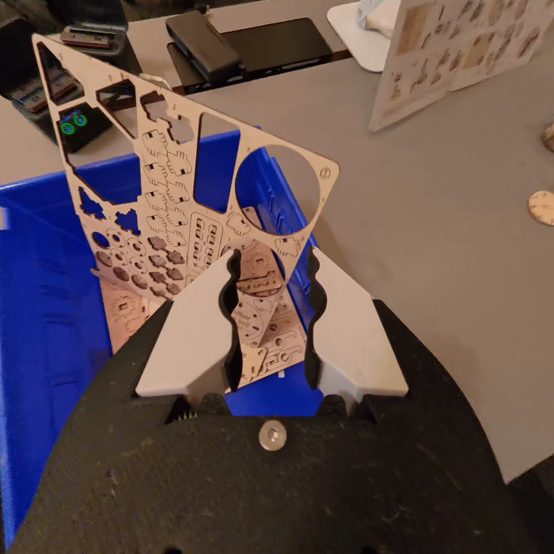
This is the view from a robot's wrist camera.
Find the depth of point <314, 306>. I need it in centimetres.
around 11.2 centimeters
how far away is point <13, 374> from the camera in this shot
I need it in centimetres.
around 14.2 centimeters
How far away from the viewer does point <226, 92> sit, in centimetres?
around 34.6 centimeters
